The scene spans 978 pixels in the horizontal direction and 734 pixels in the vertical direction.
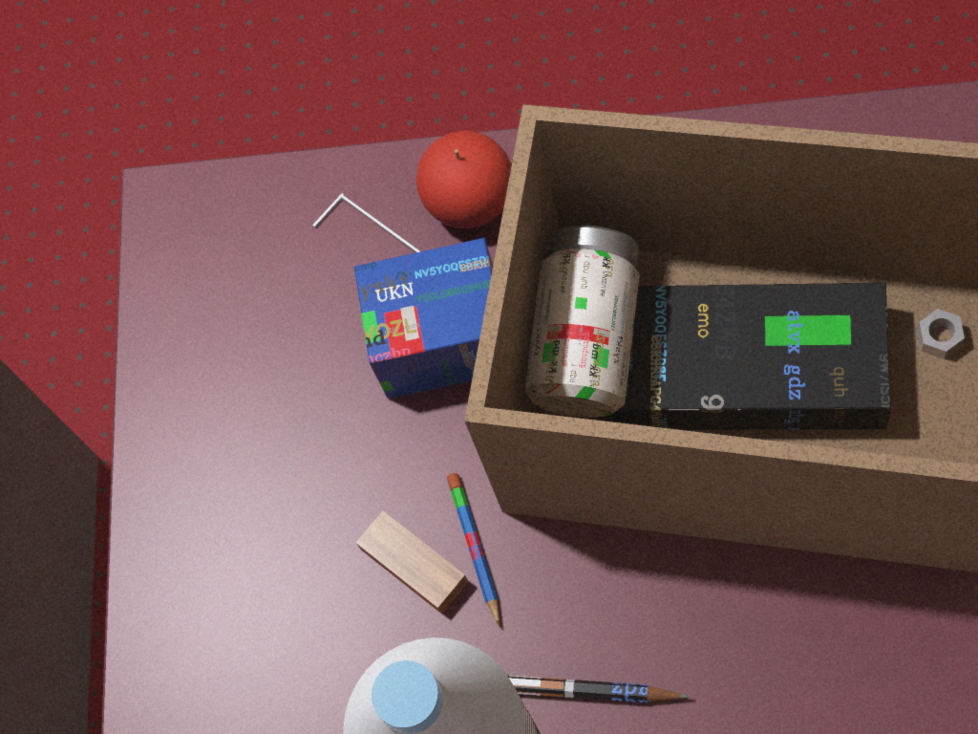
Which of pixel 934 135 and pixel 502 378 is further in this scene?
pixel 934 135

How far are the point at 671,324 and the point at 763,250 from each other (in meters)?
0.086

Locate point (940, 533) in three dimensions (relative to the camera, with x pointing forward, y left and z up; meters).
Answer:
(1.056, -0.260, -0.096)

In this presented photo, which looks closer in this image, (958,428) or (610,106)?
(958,428)

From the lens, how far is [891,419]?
1.155 meters

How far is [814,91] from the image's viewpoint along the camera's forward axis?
76.12 inches

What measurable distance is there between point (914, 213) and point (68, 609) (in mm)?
982

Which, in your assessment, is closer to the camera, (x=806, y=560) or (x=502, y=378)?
(x=502, y=378)

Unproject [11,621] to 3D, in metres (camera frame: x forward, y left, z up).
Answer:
(1.611, 0.419, -0.224)

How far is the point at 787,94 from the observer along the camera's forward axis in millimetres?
1936

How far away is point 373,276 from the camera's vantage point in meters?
1.170

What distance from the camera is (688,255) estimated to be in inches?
47.84

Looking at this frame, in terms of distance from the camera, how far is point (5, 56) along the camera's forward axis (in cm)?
208.4

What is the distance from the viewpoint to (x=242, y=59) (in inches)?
80.36

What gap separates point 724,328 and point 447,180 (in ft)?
0.675

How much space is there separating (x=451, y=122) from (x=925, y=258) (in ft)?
2.944

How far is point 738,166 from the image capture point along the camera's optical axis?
42.84 inches
